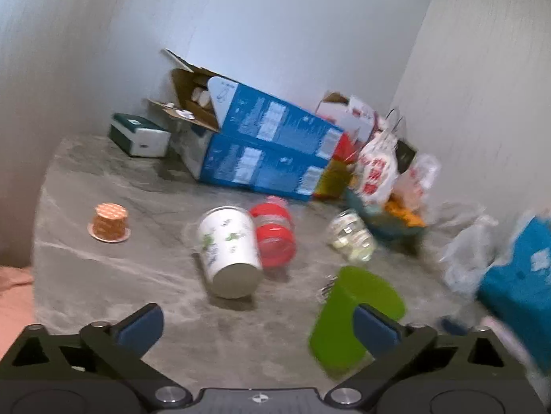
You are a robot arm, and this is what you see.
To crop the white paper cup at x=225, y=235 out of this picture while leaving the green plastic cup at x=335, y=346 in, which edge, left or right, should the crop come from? Left
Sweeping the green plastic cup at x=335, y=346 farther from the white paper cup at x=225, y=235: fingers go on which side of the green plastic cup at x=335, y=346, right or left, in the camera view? Left
